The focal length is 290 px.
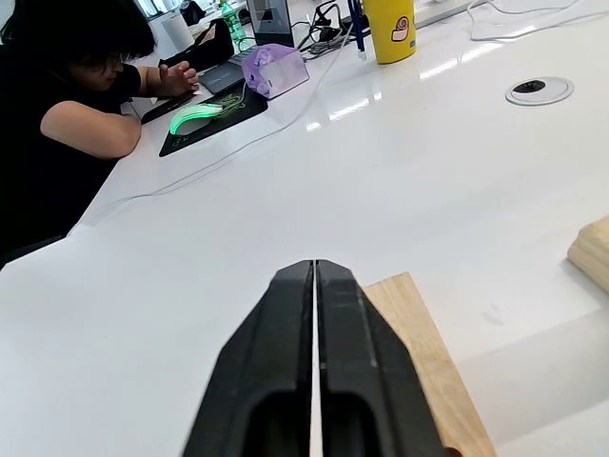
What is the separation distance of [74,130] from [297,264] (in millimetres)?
784

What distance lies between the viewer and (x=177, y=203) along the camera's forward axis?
0.410 meters

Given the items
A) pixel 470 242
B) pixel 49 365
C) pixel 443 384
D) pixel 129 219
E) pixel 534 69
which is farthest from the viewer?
pixel 129 219

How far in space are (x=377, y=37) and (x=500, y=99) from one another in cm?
27.4

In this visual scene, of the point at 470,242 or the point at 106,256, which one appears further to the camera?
the point at 106,256

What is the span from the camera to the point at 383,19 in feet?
1.513

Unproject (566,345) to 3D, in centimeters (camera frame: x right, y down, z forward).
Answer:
(13.2, 4.9, 14.7)

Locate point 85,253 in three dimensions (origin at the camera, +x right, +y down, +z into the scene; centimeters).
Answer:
(-30.5, 0.7, 39.1)

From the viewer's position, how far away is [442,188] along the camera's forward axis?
25.4 centimetres

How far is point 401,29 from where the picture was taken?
1.535 feet

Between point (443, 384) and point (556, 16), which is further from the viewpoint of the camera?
point (556, 16)

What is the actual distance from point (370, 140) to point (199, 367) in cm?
30.2

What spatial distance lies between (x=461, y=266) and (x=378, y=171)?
14.4cm

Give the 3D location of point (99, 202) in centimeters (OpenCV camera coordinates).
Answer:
(-38.0, -8.4, 52.0)

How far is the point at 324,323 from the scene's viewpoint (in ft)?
0.213

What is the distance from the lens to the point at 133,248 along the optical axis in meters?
0.359

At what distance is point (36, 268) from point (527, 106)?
2.120ft

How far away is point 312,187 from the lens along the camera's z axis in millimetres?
325

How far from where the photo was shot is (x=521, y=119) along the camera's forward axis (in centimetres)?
28.2

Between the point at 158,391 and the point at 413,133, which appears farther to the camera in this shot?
the point at 413,133

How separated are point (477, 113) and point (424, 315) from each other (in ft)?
0.874

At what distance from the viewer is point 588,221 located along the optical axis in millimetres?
188

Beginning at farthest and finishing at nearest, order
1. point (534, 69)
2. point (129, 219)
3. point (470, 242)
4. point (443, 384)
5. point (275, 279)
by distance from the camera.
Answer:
point (129, 219) > point (534, 69) > point (470, 242) > point (443, 384) > point (275, 279)
